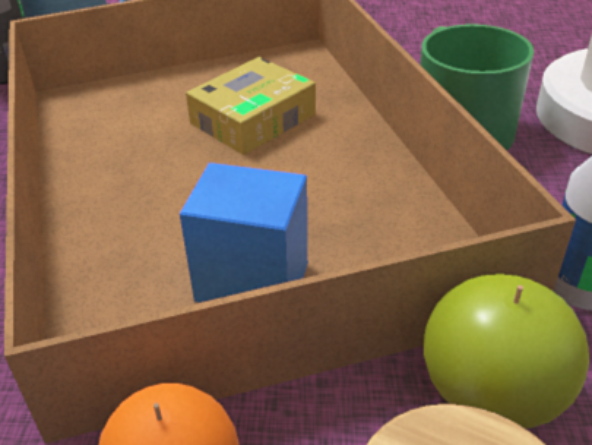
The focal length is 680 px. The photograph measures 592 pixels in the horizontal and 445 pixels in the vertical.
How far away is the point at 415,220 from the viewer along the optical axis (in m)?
0.490

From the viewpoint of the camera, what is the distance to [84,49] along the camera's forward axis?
635mm

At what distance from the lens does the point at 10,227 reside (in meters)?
0.381

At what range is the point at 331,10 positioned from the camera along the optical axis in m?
0.656

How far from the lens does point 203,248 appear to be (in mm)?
397

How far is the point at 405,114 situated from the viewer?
0.546 metres

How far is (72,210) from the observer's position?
0.506 m

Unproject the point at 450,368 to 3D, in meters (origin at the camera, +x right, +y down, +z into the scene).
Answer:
(0.074, 0.070, 0.338)

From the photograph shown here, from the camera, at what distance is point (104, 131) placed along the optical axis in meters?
0.589

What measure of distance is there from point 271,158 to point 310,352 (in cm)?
21.2

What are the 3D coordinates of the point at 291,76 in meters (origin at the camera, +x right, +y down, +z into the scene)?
(-0.004, -0.125, 0.586)

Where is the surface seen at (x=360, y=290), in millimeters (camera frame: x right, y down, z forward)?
(33, 35, 360)

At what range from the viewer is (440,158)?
504 mm
